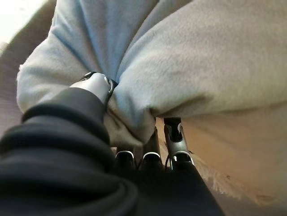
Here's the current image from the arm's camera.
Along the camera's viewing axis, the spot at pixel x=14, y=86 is 57.7 cm out.
